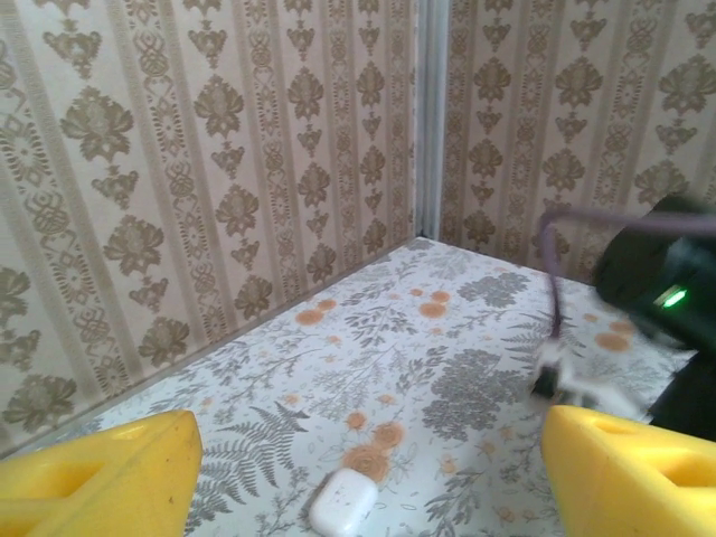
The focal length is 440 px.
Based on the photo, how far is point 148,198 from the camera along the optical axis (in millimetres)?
501

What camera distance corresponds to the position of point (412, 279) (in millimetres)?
732

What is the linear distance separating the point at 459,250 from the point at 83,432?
638 mm

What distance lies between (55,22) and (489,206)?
0.691 m

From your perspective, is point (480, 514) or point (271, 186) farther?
point (271, 186)

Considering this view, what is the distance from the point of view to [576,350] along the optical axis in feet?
1.805

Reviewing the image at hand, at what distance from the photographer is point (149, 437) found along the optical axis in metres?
0.076

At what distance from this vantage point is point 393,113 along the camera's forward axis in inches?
30.69

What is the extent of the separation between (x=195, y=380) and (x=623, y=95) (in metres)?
0.702

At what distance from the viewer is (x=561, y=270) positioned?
2.561 feet

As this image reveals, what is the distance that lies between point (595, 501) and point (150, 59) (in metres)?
0.540

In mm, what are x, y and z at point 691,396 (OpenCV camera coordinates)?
(184, 71, 241)

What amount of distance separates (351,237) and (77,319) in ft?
1.461

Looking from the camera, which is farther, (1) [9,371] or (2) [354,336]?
(2) [354,336]

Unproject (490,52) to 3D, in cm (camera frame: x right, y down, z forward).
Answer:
(21.5, -36.3, 72.2)

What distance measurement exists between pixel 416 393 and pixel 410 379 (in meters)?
0.024

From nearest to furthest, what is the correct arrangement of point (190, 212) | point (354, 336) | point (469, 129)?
point (190, 212) → point (354, 336) → point (469, 129)

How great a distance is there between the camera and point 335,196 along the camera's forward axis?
0.729 m

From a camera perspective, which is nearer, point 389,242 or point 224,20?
point 224,20

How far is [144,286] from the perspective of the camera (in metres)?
0.526

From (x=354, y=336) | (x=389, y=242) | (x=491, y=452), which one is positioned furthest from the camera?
(x=389, y=242)

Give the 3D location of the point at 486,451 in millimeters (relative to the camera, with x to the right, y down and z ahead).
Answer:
(121, 177, 421)

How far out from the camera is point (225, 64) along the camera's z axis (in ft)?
1.719
